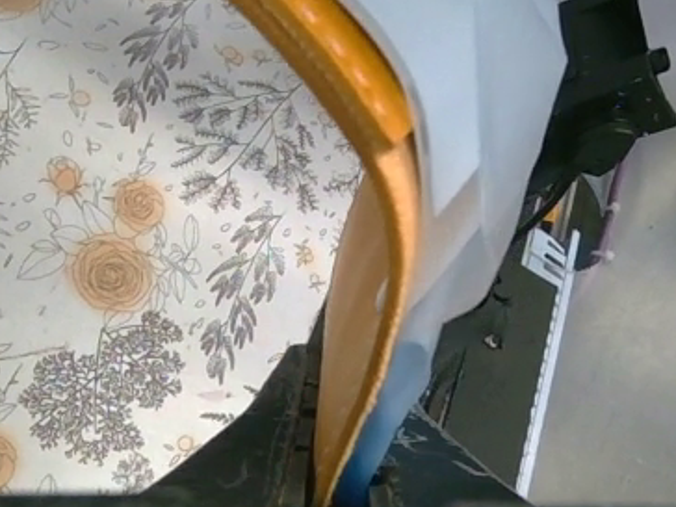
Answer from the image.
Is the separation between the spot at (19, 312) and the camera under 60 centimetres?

Yes

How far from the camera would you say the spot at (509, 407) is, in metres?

Estimated at 0.486 metres.

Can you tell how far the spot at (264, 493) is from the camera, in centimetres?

Its depth is about 8.0 centimetres.

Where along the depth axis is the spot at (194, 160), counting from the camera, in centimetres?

44.5 centimetres, roughly.

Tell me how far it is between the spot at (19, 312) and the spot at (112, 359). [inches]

The distance is about 1.9 inches.

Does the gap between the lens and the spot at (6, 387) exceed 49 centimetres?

No

